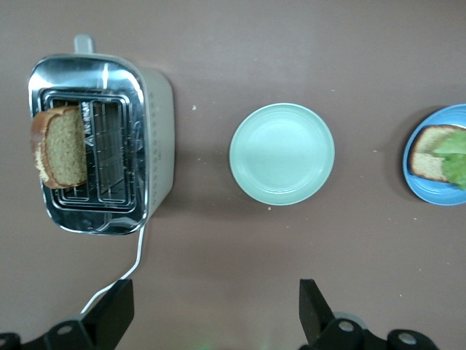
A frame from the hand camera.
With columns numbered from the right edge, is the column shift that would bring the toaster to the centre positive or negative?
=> negative
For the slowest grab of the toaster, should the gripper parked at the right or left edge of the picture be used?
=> right
